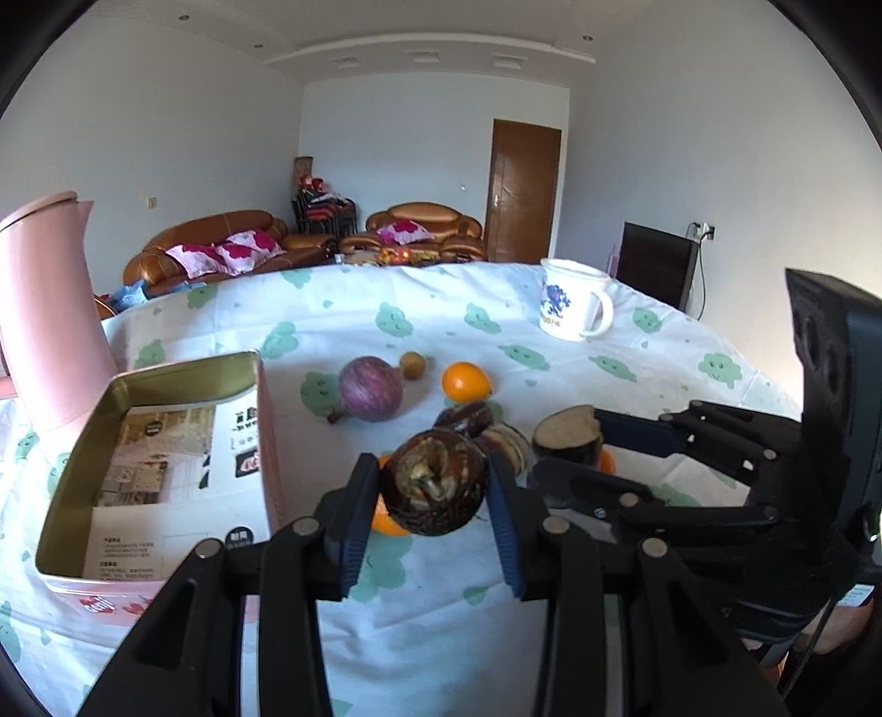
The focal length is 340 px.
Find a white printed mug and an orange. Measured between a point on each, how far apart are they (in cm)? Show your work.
White printed mug: pixel (574, 289), depth ≈ 39.1 cm
Orange: pixel (463, 381), depth ≈ 27.4 cm
Offset in the image plane ≈ 19.3 cm
Depth offset = 39.1 − 27.4 = 11.7 cm
Distance = √(offset in the image plane² + depth offset²) = √(19.3² + 11.7²) = 22.6 cm
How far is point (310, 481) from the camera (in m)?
0.199
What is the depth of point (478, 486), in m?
0.104
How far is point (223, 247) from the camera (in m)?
2.124
